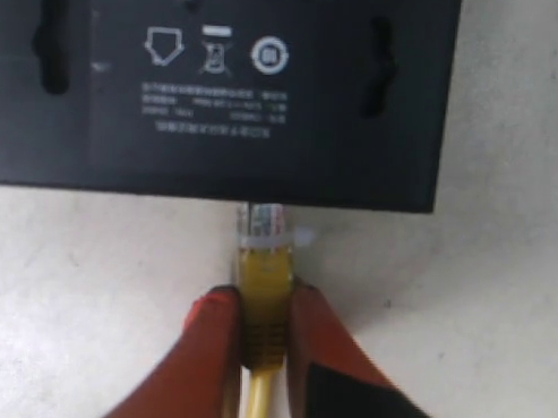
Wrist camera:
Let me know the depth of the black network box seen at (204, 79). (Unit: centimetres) Around 9 cm.
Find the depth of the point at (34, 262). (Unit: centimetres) Around 13 cm.
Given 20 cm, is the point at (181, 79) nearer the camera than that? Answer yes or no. Yes.
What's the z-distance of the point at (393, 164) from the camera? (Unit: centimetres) Around 10 cm.
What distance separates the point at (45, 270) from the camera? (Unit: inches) Around 5 in.
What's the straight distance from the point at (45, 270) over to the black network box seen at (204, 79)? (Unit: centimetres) Around 7 cm.
